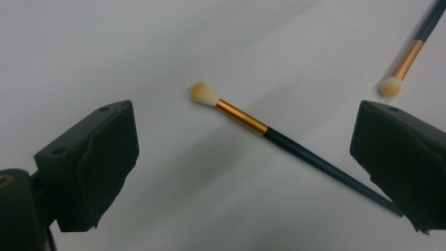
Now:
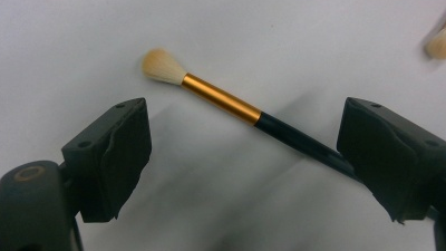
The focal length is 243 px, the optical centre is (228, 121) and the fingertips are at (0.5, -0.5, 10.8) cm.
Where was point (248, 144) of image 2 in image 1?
[254, 151]
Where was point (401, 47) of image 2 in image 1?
[363, 88]
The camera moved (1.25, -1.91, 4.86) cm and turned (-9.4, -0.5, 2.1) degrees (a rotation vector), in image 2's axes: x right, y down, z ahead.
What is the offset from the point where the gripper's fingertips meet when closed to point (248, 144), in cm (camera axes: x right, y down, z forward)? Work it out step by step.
In image 1: (254, 151)
Lens distortion: small
With the camera's turn undone = (254, 151) rotated by (9.4, 0.5, -2.1) degrees = (256, 110)
Shift in y = 110 − 144 = -34 px
Pixels from centre = 110 − 121 = -11 px
Depth = (focal length × move down − pixels from centre × move ahead) ÷ shift = (243 × (-1.91) − (-11) × 4.86) ÷ (-34) = (-464.13 − (-53.46)) ÷ (-34) = -410.67 ÷ (-34) = 12.1 cm
Right of the camera = (x − centre x) × depth ÷ focal length = (248 − 228) × 12.1 ÷ 243 = 1.0 cm
Down from the camera = (y − centre y) × depth ÷ focal length = (144 − 121) × 12.1 ÷ 243 = 1.1 cm
From the fingertips = (right, down, depth) − fingertips = (1.0, 1.1, 12.1) − (0.5, -0.5, 10.8) = (0.5, 1.6, 1.3) cm
Is that point where the fingertips would close? no
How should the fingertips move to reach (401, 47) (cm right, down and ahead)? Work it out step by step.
In image 1: (363, 88)
Lens distortion: small
With the camera's turn undone = (363, 88) rotated by (9.4, 0.5, -2.1) degrees = (369, 41)
Shift in x = 369 − 401 = -32 px
Pixels from centre = 369 − 228 = 141 px
Depth = (focal length × move right − pixels from centre × move ahead) ÷ shift = (243 × 1.25 − 141 × 4.86) ÷ (-32) = (303.75 − 685.26) ÷ (-32) = -381.51 ÷ (-32) = 11.9 cm
Right of the camera = (x − centre x) × depth ÷ focal length = (401 − 228) × 11.9 ÷ 243 = 8.5 cm
Down from the camera = (y − centre y) × depth ÷ focal length = (47 − 121) × 11.9 ÷ 243 = -3.6 cm
From the fingertips = (right, down, depth) − fingertips = (8.5, -3.6, 11.9) − (0.5, -0.5, 10.8) = (8.0, -3.1, 1.1) cm
Is that point where the fingertips would close? no
